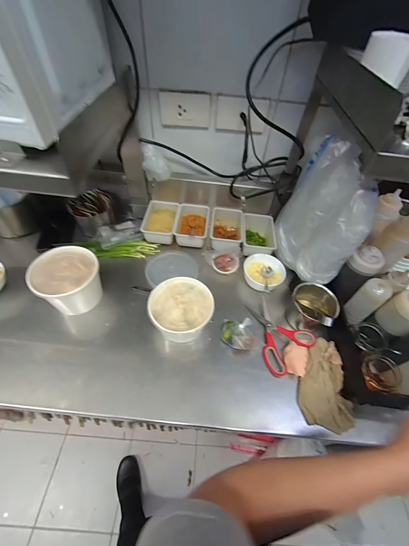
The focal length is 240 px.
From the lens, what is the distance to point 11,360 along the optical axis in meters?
0.498

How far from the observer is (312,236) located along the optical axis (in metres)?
0.567

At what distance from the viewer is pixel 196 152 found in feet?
2.707

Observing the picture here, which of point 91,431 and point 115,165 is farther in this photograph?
point 91,431

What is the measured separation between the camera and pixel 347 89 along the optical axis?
1.233 ft

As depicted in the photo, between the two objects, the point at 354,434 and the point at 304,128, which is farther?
the point at 304,128

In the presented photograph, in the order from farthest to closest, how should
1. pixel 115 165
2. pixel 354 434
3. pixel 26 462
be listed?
pixel 26 462 > pixel 115 165 > pixel 354 434

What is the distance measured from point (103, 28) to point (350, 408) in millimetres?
848

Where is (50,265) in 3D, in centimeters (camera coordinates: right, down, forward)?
(-32.9, -1.7, 52.0)

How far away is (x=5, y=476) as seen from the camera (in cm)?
104.8

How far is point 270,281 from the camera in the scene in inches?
24.94

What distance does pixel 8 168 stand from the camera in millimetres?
327

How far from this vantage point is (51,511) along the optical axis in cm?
97.9

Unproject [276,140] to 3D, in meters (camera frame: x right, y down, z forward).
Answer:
(0.185, -0.340, 0.628)

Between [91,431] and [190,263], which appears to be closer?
[190,263]

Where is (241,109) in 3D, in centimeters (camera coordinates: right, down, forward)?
(8.6, -38.7, 57.7)

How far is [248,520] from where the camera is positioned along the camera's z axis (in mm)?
256

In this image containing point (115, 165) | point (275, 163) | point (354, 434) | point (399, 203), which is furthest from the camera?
point (115, 165)

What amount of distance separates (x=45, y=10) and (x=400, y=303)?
701 mm

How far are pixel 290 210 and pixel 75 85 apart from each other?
0.516m

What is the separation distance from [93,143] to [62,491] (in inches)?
53.32

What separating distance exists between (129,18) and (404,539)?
1.894 m

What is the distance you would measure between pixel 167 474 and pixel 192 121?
1.351 metres
